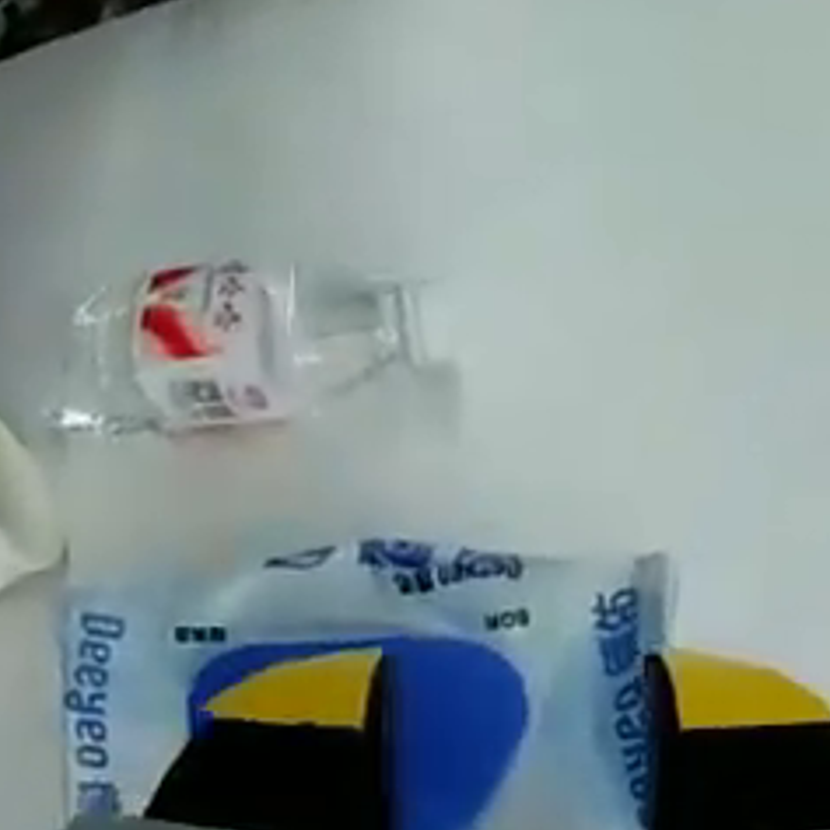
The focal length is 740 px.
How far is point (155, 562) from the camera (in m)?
0.244
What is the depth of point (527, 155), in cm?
35.5
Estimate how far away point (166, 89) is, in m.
0.405
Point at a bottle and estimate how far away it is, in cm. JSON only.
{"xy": [180, 348], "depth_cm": 23.5}
